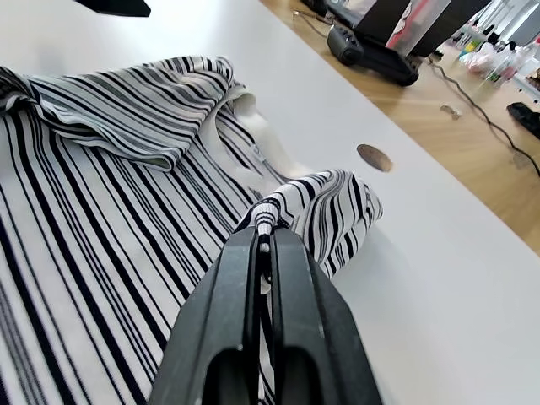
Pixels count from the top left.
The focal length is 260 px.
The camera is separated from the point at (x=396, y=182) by 30.6 centimeters.
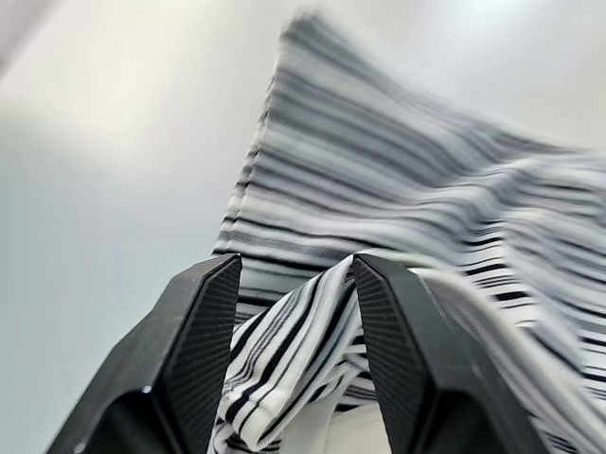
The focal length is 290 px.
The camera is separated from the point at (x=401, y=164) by 17.9 centimeters.
